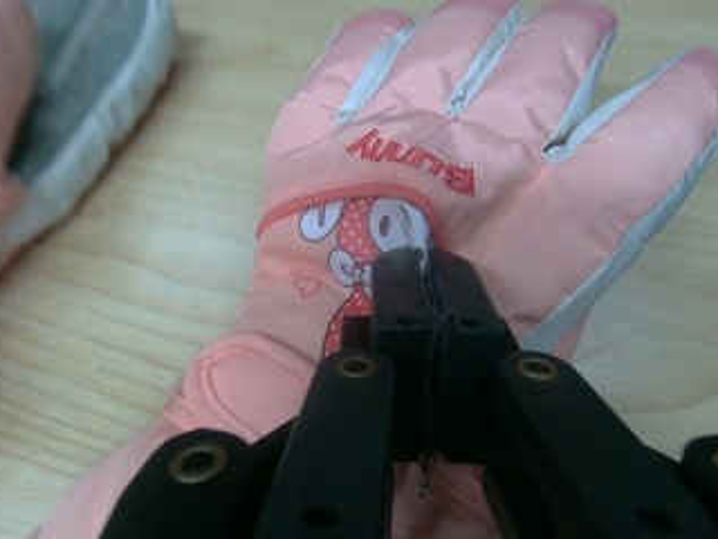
Would you say the point at (472, 111) sits under 40 centimeters away from the camera?
a: No
b: Yes
b
the point at (479, 185) further than 9 centimeters from cam
a: No
b: Yes
b
how far is the point at (642, 335) from the point at (84, 380) in real life
a: 17.9 centimeters
b: 35.2 centimeters
c: 135.8 centimeters
d: 69.1 centimeters
a
How far from the camera would you say the point at (84, 380) is?
a: 4.4 centimeters
b: 15.8 centimeters
c: 2.3 centimeters
d: 8.3 centimeters
b
Can you see whether the point at (541, 183) or the point at (537, 405) is farther from the camera?
a: the point at (541, 183)
b: the point at (537, 405)
a
